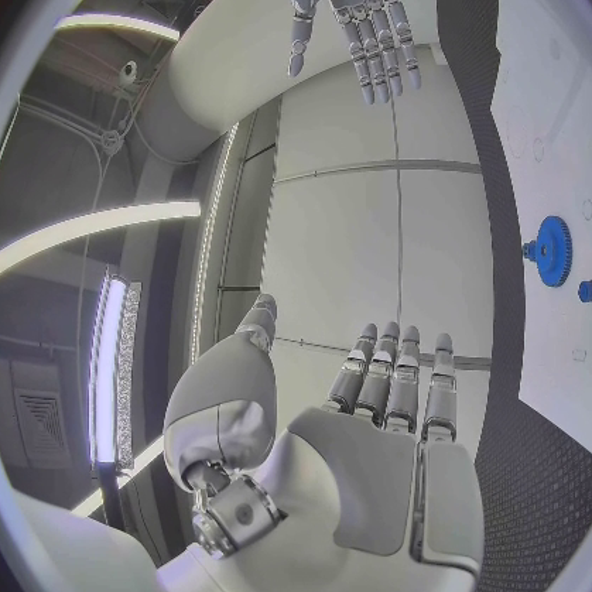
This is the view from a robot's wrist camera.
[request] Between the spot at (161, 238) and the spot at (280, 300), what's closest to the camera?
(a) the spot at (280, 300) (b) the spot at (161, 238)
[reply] (a)
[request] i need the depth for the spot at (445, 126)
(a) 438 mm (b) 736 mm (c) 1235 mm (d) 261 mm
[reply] (b)
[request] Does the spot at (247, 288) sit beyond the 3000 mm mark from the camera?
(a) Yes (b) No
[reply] (b)
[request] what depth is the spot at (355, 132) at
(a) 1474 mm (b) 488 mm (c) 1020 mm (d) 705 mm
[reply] (c)
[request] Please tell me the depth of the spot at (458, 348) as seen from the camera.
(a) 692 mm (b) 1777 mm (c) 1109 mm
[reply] (a)
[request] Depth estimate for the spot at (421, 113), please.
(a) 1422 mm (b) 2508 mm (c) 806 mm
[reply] (c)
